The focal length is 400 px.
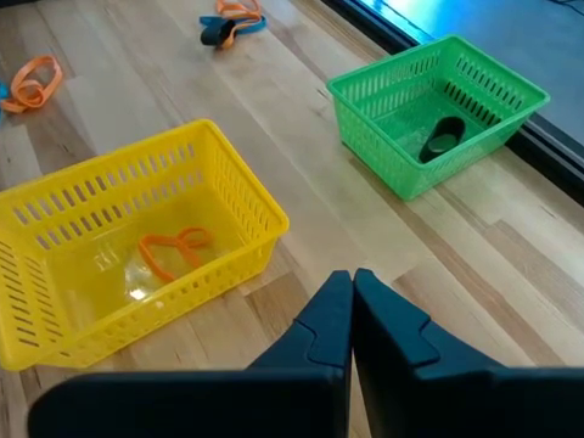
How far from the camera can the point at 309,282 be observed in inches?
10.71

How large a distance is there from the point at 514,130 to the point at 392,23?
205 millimetres

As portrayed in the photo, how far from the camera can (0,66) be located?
0.41 m

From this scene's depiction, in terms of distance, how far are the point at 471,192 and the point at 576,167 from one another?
91 mm

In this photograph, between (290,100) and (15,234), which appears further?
(290,100)

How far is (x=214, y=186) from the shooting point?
1.012 feet

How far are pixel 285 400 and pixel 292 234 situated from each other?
0.858 ft

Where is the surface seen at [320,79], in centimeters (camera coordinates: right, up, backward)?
(3.0, 14.4, -40.7)

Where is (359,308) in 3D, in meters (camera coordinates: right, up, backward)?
(0.014, -0.019, -0.083)

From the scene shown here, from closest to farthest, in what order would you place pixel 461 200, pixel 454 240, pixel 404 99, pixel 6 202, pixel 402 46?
1. pixel 6 202
2. pixel 454 240
3. pixel 461 200
4. pixel 404 99
5. pixel 402 46

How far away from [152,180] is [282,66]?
208mm

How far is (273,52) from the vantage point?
43.4 cm

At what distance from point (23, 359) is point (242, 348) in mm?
110

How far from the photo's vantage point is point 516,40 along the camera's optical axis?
2078 mm

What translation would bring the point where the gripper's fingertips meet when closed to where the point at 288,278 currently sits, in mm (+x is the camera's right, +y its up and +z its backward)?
(-19, -22, -166)

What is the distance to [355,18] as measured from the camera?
470 millimetres

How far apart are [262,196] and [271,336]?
0.289 feet

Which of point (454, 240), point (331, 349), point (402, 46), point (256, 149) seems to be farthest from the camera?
point (402, 46)

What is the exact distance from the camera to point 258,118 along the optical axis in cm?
37.1

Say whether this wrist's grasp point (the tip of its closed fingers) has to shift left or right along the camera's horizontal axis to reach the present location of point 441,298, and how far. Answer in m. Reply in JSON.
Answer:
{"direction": "right", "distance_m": 0.085}

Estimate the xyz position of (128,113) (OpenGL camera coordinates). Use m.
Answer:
(-0.149, 0.096, -0.372)

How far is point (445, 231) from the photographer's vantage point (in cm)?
29.8

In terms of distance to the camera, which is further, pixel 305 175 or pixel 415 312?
pixel 305 175

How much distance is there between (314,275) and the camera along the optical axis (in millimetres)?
276

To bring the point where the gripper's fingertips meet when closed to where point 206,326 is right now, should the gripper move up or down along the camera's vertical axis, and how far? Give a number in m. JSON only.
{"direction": "down", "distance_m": 0.050}

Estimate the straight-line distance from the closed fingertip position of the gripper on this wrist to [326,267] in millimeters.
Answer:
172

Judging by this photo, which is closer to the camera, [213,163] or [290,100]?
[213,163]
